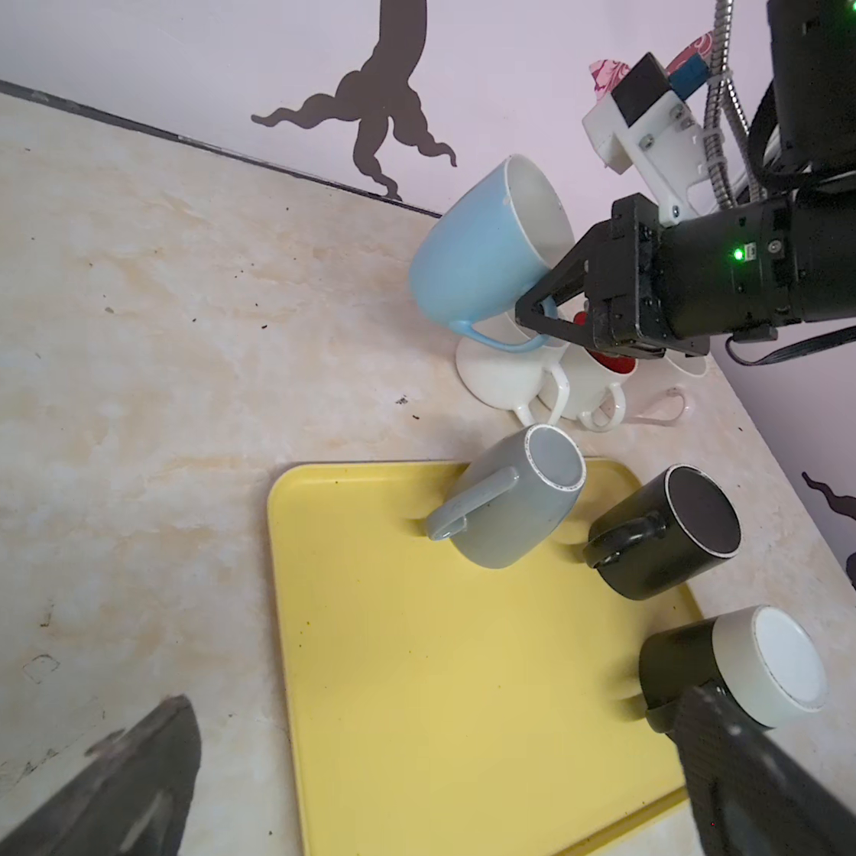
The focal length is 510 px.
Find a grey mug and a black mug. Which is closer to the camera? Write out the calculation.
Grey mug: pixel (517, 488), depth ≈ 35.3 cm
Black mug: pixel (670, 533), depth ≈ 39.9 cm
Depths: 35.3 < 39.9
Closer to the camera: grey mug
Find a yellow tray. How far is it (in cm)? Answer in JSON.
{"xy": [482, 762], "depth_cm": 33.2}
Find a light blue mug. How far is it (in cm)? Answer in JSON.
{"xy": [502, 237], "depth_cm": 31.2}
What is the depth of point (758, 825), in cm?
7.9
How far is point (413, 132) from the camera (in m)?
0.62
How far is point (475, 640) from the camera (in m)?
0.37
